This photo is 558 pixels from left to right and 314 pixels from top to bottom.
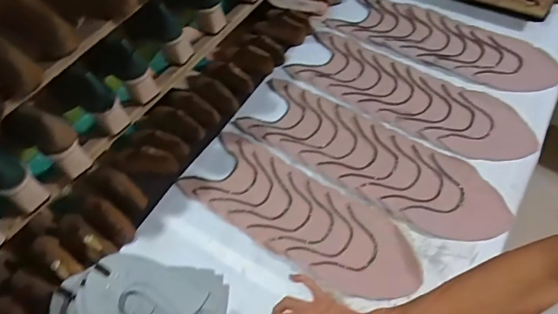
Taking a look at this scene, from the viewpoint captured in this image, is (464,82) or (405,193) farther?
(464,82)

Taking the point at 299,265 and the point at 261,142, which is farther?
the point at 261,142

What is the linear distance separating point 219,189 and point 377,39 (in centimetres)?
53.0

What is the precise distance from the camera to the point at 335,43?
102.1 cm

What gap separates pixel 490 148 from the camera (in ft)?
2.727

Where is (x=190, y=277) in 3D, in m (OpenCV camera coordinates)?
(-0.142, 0.192, 0.683)

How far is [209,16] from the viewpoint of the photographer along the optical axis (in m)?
0.920

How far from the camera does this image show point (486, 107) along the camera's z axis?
88.1cm

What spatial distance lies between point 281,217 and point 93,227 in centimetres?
34.1

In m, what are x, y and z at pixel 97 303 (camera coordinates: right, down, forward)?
(-0.269, 0.216, 0.631)

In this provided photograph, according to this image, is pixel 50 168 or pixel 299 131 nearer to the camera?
pixel 50 168

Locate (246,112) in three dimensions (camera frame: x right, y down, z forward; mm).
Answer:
(-70, -95, 919)

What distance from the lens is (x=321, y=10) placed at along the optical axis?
3.598 ft

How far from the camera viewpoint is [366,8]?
3.568ft

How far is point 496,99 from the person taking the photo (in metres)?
0.890

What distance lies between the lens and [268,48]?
0.968 meters

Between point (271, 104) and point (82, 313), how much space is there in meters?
0.530

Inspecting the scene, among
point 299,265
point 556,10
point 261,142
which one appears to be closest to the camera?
point 299,265

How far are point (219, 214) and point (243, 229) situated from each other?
0.181 ft

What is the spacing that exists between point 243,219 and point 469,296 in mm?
421

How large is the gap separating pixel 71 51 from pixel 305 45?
1.848 ft

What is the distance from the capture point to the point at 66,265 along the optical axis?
2.399ft

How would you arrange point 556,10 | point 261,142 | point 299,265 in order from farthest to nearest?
1. point 556,10
2. point 261,142
3. point 299,265
